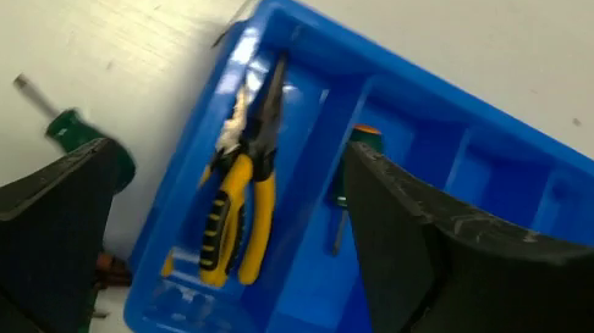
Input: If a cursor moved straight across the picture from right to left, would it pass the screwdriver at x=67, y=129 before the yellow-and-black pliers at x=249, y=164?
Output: no
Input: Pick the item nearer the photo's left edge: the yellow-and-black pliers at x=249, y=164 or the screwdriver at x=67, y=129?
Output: the screwdriver
